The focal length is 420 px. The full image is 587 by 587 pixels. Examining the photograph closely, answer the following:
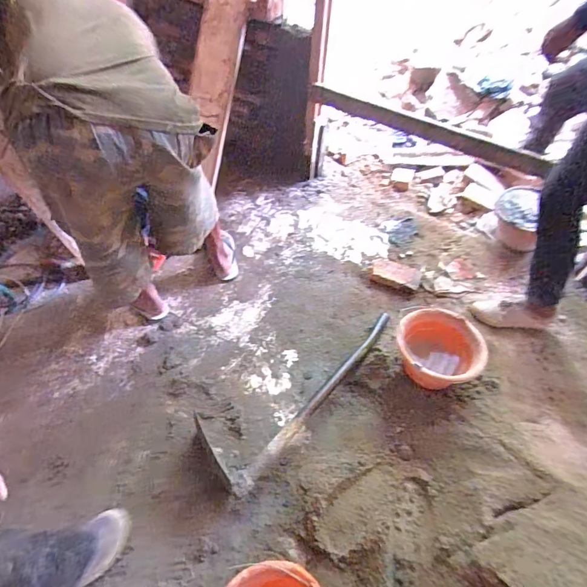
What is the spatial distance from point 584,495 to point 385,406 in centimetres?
51.5

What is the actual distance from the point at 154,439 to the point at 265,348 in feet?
1.435

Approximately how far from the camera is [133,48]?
2.614ft

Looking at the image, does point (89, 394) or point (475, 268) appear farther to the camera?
point (475, 268)

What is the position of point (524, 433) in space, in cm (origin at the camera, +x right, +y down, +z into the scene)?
(60.4, 36.6, 108.4)

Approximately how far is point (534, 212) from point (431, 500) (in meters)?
1.007

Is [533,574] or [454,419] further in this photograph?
[454,419]

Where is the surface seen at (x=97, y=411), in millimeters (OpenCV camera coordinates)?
(-595, 358, 1261)

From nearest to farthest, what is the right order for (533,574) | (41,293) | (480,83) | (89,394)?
(533,574), (89,394), (41,293), (480,83)

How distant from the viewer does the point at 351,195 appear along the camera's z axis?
1.783m

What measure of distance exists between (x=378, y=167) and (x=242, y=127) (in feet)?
2.061

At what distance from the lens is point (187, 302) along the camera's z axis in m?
1.471

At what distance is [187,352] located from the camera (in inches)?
53.94

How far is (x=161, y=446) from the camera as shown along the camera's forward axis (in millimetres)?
1203

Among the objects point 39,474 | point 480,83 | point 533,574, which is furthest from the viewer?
point 480,83

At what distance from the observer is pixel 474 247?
1629 mm

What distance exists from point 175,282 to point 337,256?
0.622 metres

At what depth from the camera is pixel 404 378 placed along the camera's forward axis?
49.80 inches

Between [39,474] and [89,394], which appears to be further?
[89,394]

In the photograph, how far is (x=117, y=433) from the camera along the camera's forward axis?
122.6cm

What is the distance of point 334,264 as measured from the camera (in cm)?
159.6

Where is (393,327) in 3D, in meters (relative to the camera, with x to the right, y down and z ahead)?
(0.335, 0.114, 1.388)

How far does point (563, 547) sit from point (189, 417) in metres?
0.946
